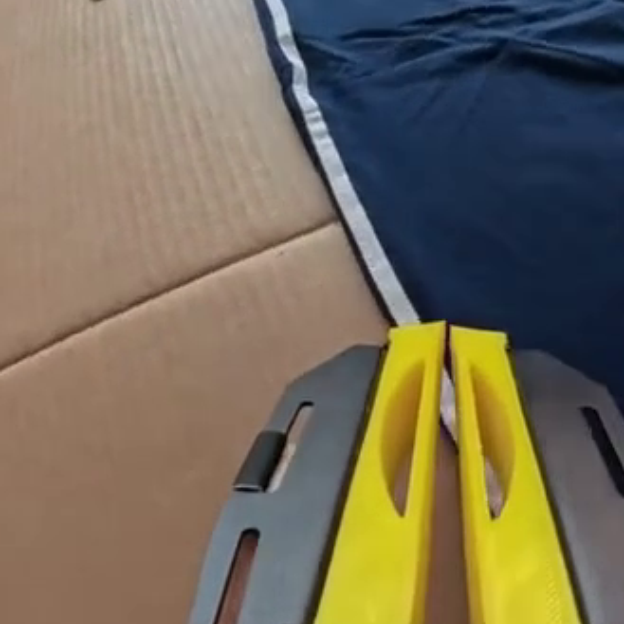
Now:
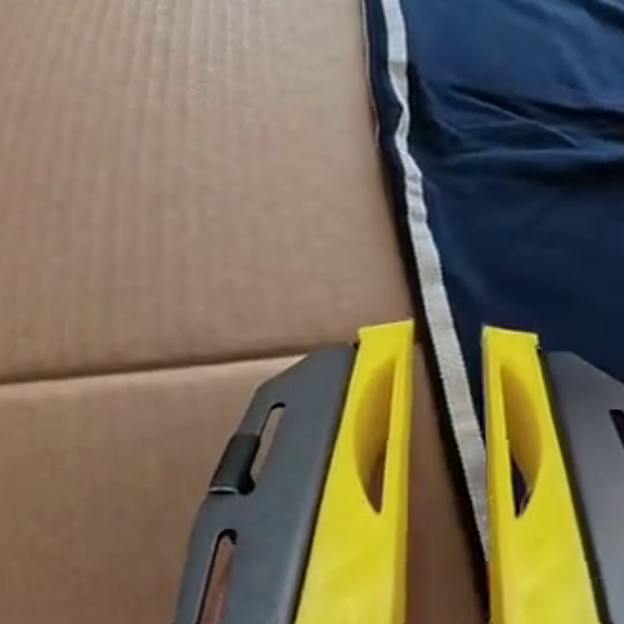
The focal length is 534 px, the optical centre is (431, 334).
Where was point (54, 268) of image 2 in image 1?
[69, 262]
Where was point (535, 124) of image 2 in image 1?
[416, 38]
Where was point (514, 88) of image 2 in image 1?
[387, 19]
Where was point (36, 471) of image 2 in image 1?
[79, 395]
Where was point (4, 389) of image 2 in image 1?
[50, 350]
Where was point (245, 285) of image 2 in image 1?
[202, 226]
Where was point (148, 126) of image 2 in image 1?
[114, 149]
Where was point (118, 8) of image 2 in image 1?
[73, 81]
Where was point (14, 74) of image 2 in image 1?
[12, 153]
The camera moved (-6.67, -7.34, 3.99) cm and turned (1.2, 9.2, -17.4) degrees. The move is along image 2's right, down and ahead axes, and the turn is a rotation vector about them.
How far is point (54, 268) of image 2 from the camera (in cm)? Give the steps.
Same point in image 1: (69, 262)
Lens distortion: too large to triangulate
Estimated depth: about 18.5 cm
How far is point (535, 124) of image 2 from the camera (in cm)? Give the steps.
Same point in image 1: (416, 38)
Lens distortion: too large to triangulate
Estimated depth: about 28.6 cm
